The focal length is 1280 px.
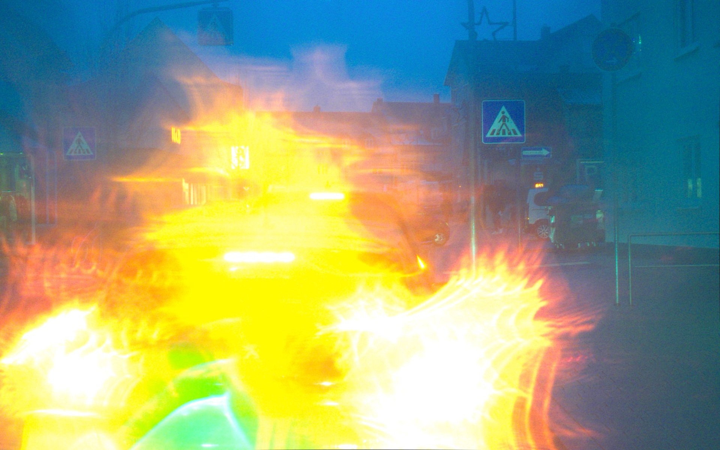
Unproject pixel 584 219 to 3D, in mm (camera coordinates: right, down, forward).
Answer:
(5846, -17, 33183)

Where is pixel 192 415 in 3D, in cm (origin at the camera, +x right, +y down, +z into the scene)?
(-54, 64, 423)

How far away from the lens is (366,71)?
22196 millimetres

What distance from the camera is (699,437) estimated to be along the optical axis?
26.1ft

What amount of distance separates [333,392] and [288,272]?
0.62 meters

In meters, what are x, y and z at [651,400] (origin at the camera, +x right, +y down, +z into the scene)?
(2.16, 1.31, 9.43)

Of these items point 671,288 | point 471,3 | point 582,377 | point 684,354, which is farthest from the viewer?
point 471,3

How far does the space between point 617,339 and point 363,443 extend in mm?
9273

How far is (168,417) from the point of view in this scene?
4.25 metres

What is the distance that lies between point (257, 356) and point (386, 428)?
49 centimetres

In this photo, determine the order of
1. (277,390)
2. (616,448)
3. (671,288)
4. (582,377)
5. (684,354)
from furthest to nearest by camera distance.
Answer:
(671,288) → (684,354) → (582,377) → (616,448) → (277,390)

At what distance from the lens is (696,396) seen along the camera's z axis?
9.42 metres

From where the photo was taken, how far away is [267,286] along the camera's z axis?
4661 millimetres

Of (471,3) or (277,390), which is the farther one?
(471,3)

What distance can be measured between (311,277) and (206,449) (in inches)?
31.7

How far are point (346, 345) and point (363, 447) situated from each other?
1.12 ft

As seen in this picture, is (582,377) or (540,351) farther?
(540,351)

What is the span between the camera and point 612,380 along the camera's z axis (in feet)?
34.6

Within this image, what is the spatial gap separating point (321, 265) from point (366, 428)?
73 centimetres

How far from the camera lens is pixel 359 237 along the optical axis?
205 inches

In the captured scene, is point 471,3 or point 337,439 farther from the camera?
point 471,3

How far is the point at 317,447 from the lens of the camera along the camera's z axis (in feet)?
14.0

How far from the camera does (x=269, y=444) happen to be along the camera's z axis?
4234mm
